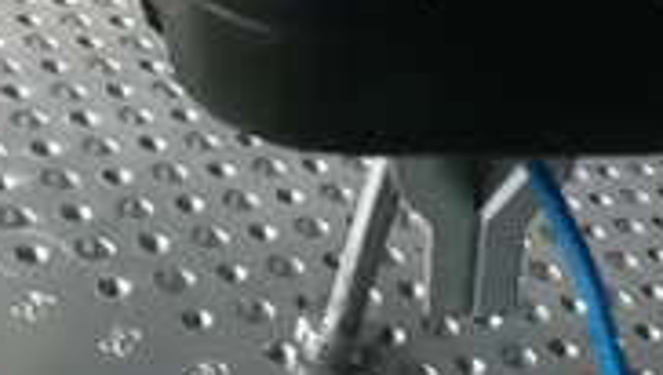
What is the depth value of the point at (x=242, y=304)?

about 253 mm

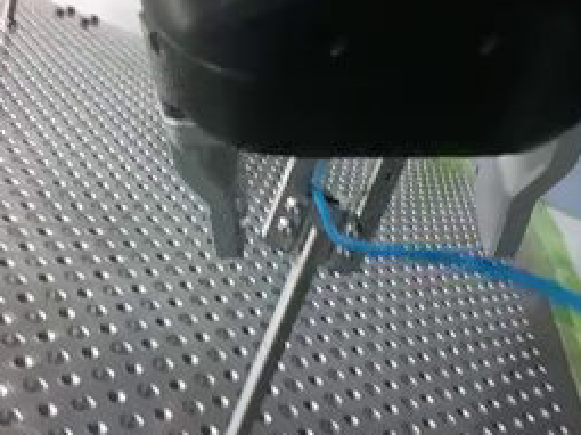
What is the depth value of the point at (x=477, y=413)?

about 363 mm

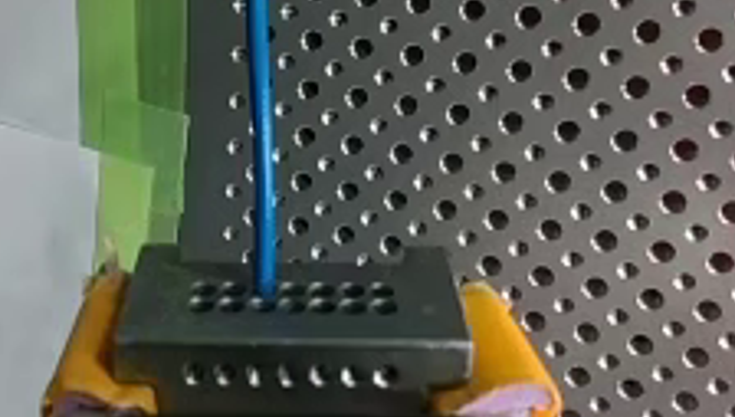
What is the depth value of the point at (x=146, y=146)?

about 421 mm

